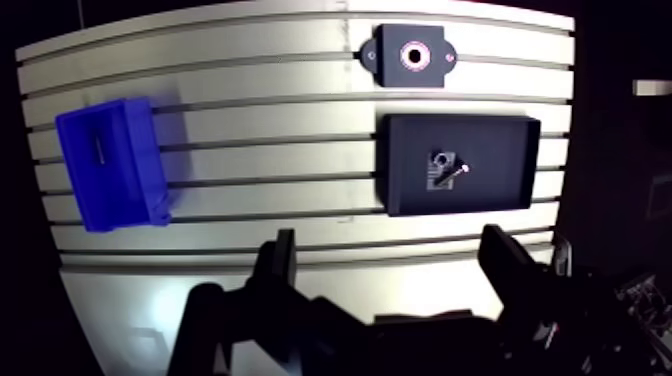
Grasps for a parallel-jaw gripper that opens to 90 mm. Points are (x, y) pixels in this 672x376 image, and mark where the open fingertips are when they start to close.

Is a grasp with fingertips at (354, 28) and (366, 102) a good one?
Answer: No

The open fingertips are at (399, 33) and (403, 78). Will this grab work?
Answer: No

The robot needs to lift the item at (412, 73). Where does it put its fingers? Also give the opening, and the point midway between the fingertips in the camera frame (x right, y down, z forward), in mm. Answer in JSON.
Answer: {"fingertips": [[400, 19], [401, 92]], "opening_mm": 90, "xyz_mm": [95, -161, 428]}

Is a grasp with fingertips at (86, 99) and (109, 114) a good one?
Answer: No

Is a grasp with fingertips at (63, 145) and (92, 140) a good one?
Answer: Yes

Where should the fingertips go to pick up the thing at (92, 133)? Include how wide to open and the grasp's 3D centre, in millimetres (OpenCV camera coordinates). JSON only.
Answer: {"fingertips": [[125, 144], [160, 139]], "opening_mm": 48, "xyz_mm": [-208, -58, 410]}

